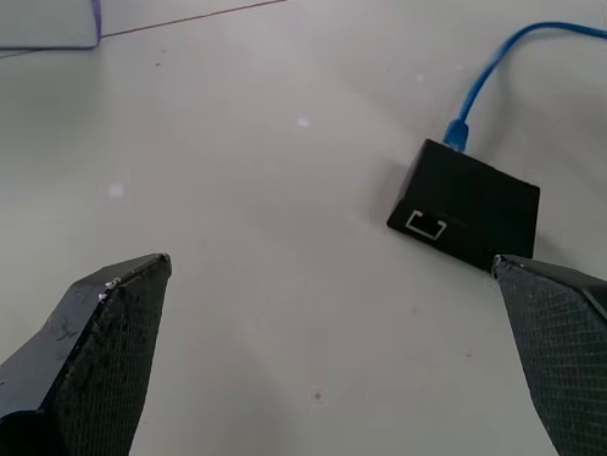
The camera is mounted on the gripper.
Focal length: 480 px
The distance between the camera and the small matte black box at pixel x=465, y=207 comes out to 19.9 centimetres.
Out of the spot at x=195, y=21 and the spot at x=588, y=305, closest to the camera is the spot at x=588, y=305.
In camera coordinates, the spot at x=365, y=223 has a depth of 20.5 centimetres.
The spot at x=493, y=211 has a depth from the camera of 20.1 centimetres.
The spot at x=546, y=229 lies at roughly 22.4 centimetres from the camera.
